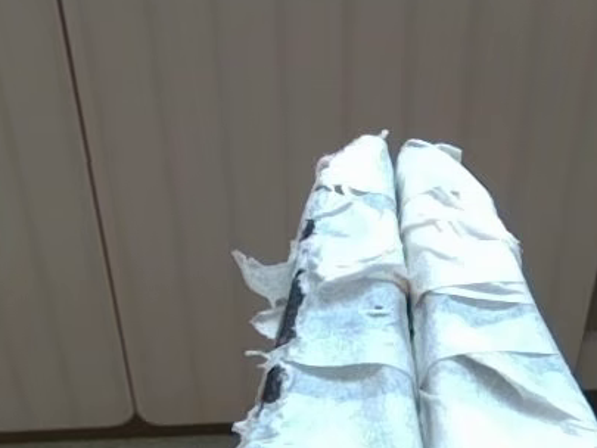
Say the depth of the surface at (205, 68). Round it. Depth: 0.70 m.
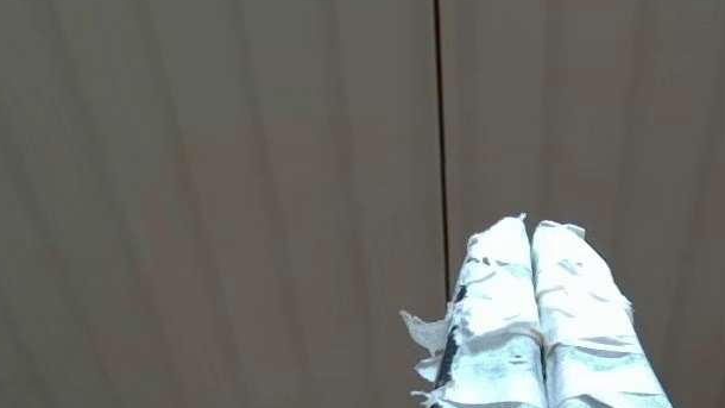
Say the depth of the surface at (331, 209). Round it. Depth: 0.46 m.
